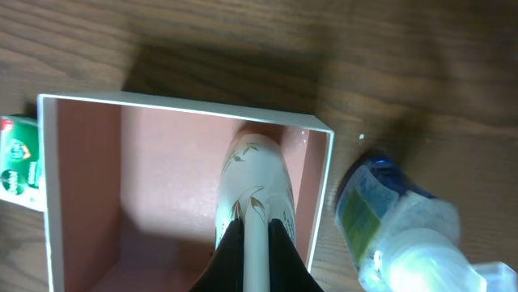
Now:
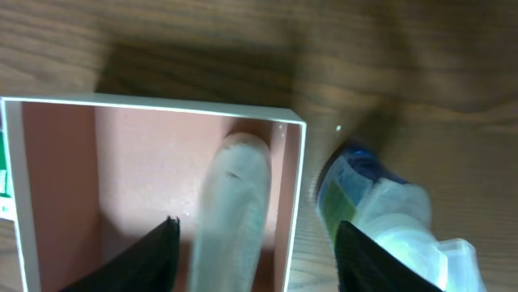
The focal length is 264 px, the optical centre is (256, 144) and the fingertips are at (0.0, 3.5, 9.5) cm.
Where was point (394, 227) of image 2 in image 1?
[422, 243]
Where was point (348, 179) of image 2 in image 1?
[371, 190]
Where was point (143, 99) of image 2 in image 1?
[169, 100]
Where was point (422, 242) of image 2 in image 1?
[453, 262]
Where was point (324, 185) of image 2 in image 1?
[344, 194]
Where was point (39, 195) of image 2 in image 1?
[67, 189]
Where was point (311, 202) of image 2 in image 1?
[330, 210]
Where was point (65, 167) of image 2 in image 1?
[92, 163]
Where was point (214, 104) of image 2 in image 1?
[238, 107]
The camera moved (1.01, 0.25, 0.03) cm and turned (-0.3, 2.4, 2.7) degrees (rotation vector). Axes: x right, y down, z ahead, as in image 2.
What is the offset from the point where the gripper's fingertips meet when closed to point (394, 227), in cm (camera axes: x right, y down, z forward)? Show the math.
Same point in image 1: (422, 243)
Lens distortion: small
Corrected for the turn = (422, 243) rotated by (0.3, -2.4, -2.7) degrees = (411, 232)
Parallax in x = 411 − 394 = 17 px
Pixels from centre = 411 − 256 = 155 px
Depth = (focal length × move right − pixels from centre × move ahead) ÷ parallax = (264 × 1.01 − 155 × 0.03) ÷ 17 = (266.64 − 4.65) ÷ 17 = 261.99 ÷ 17 = 15.4 cm
Right of the camera = (x − centre x) × depth ÷ focal length = (394 − 256) × 15.4 ÷ 264 = 8.1 cm
Down from the camera = (y − centre y) × depth ÷ focal length = (227 − 144) × 15.4 ÷ 264 = 4.8 cm
Offset = (right, down, depth) − fingertips = (8.1, 4.8, 15.4) − (0.0, 3.5, 9.5) = (8.1, 1.3, 5.9) cm
Between the fingers? no
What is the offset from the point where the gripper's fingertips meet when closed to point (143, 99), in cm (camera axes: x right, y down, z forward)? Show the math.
Same point in image 1: (169, 100)
Lens distortion: small, but there's too little parallax to triangulate reliably
Depth by eye ≈ 22.1 cm
Right of the camera = (x − centre x) × depth ÷ focal length = (143 − 256) × 22.1 ÷ 264 = -9.5 cm
Down from the camera = (y − centre y) × depth ÷ focal length = (99 − 144) × 22.1 ÷ 264 = -3.8 cm
Offset = (right, down, depth) − fingertips = (-9.5, -3.8, 22.1) − (0.0, 3.5, 9.5) = (-9.5, -7.3, 12.6) cm
Between the fingers? no
